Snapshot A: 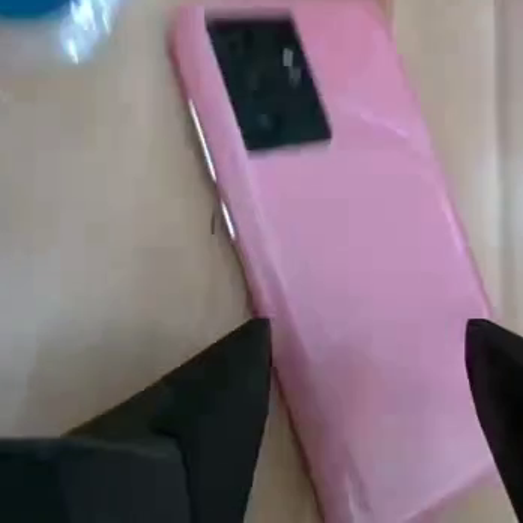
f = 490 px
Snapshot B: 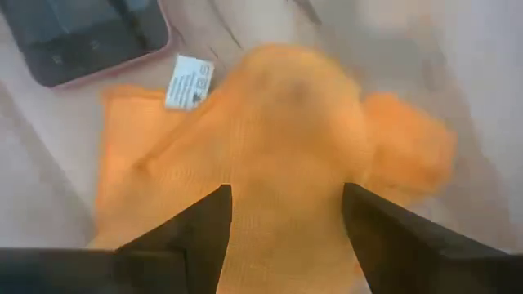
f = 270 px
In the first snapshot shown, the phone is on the right.
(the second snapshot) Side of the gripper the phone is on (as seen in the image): left
